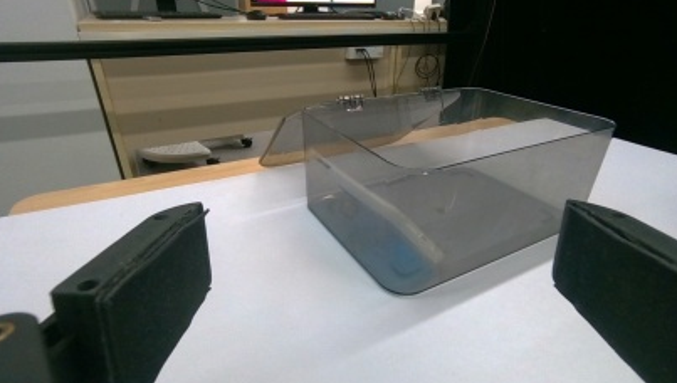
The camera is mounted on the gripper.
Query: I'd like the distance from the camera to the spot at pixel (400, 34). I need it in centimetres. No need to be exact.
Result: roughly 126 cm
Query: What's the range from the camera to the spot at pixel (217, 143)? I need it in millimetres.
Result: roughly 2215 mm
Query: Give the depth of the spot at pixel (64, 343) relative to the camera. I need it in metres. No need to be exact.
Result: roughly 0.05 m
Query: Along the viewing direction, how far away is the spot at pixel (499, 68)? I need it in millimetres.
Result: roughly 1488 mm
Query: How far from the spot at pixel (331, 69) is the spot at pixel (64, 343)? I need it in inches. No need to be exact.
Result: roughly 62 in
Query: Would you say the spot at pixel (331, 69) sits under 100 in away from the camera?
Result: yes
